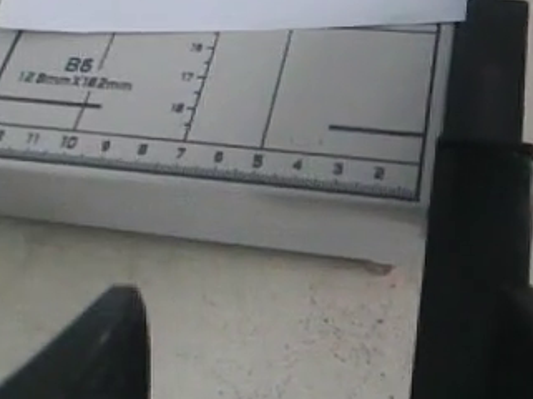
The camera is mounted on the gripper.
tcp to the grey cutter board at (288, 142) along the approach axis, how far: 8.4 cm
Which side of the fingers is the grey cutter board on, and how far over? left by 0.7 cm
